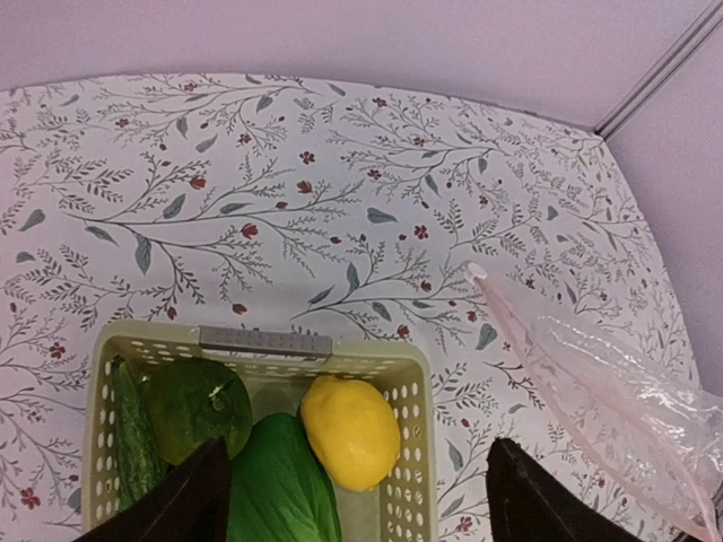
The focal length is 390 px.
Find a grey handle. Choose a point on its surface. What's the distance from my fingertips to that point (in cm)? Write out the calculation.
Where the fingertips would meet: at (359, 460), depth ≈ 9.4 cm
Grey handle: at (227, 339), depth ≈ 21.2 cm
Forward = object depth - fingertip depth = 21.2 - 9.4 = 11.8 cm
Right of the fingertips ≈ -7.6 cm
Down from the fingertips ≈ -0.9 cm
Distance = √(forward² + right² + down²) = √(11.8² + (-7.6)² + (-0.9)²) = 14.1 cm
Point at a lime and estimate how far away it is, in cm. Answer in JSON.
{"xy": [197, 401], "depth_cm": 20.4}
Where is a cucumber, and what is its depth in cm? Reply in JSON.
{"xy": [141, 469], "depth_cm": 16.9}
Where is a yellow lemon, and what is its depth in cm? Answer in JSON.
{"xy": [353, 428], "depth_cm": 23.0}
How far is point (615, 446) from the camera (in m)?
0.34
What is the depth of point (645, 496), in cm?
33.0
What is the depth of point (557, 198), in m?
0.49
